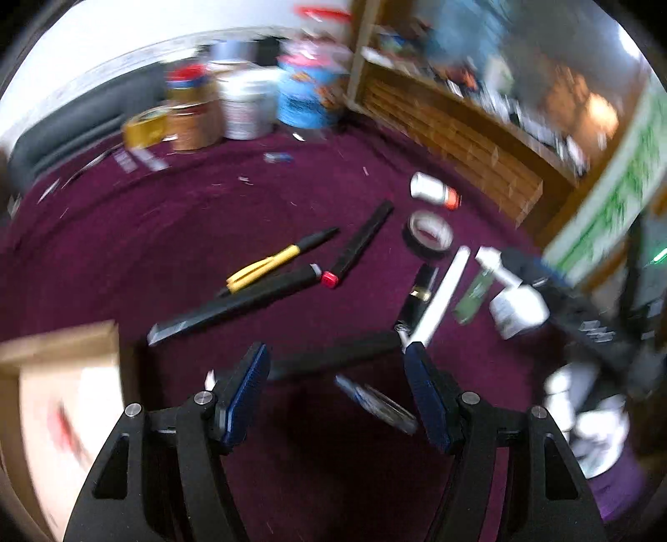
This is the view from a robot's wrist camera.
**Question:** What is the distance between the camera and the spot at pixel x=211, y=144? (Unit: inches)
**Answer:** 12.4 inches.

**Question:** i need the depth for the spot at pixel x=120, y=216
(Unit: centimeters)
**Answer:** 21.7 centimeters.

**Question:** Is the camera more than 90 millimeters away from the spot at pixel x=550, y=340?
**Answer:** Yes.

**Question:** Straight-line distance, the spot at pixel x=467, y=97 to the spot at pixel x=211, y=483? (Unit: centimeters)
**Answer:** 107.2 centimeters.

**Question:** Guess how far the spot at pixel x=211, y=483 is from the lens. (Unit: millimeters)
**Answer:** 41 millimeters.

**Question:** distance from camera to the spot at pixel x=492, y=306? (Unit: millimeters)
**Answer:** 228 millimeters.

